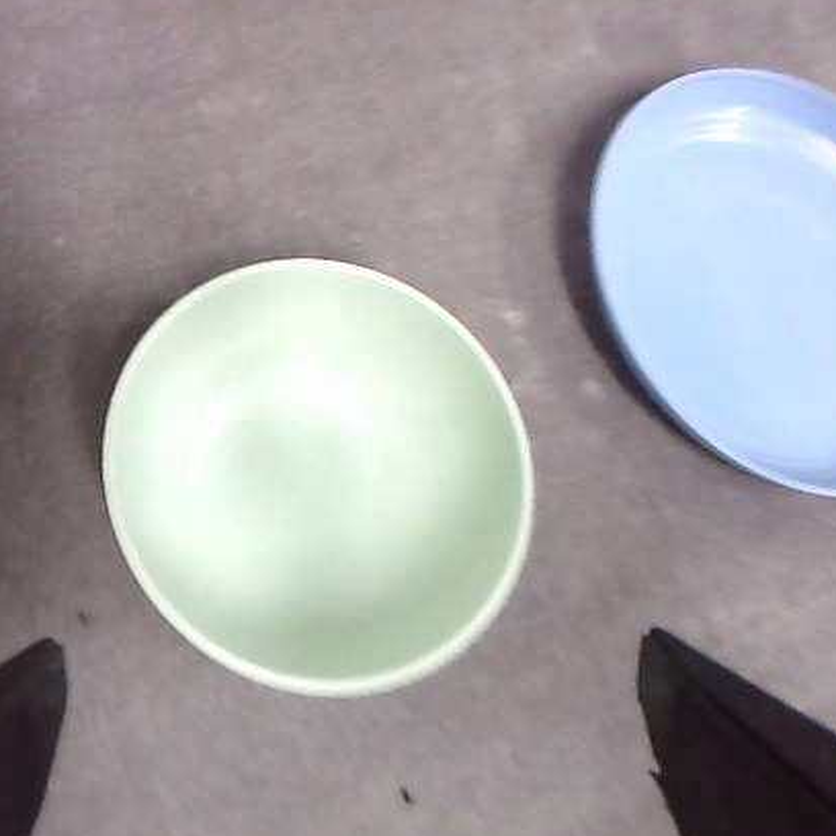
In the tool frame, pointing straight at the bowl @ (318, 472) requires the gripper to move down.
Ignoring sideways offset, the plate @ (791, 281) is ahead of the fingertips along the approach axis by 32 centimetres.
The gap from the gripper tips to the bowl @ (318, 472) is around 21 centimetres.
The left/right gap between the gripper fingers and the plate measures 20 centimetres to the right.
